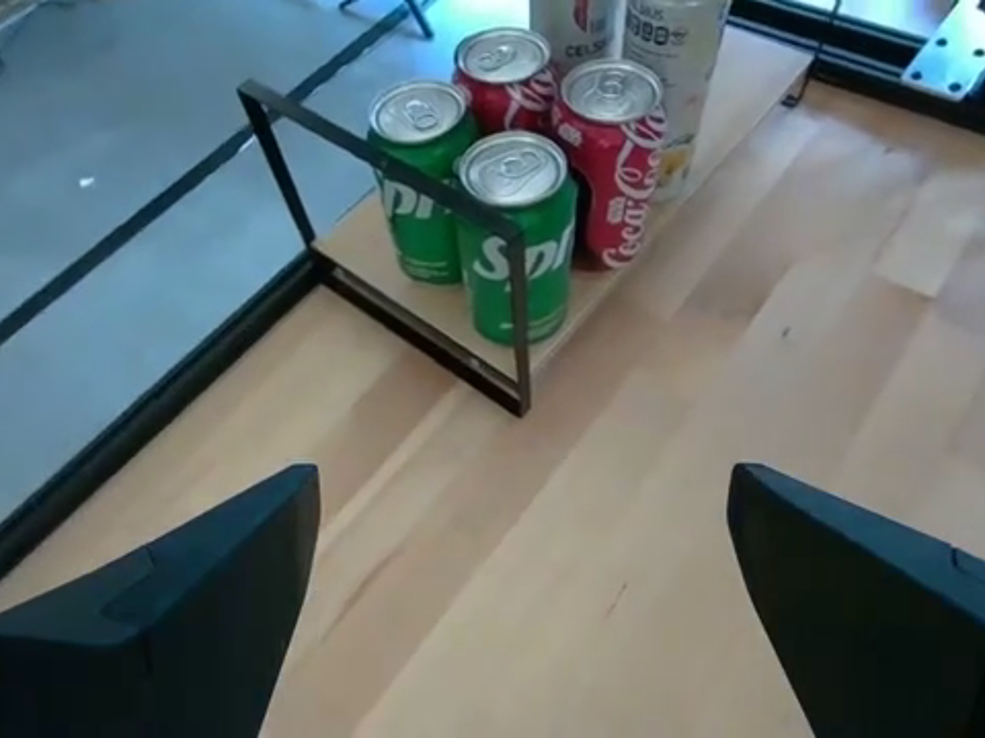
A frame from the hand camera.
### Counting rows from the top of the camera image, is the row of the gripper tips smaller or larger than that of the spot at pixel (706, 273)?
larger

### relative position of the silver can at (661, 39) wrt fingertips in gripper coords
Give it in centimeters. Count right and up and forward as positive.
10.3, 10.6, 31.3

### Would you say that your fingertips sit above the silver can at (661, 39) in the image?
no

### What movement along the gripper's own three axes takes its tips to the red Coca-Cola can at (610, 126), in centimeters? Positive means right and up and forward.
7.1, 6.0, 27.8

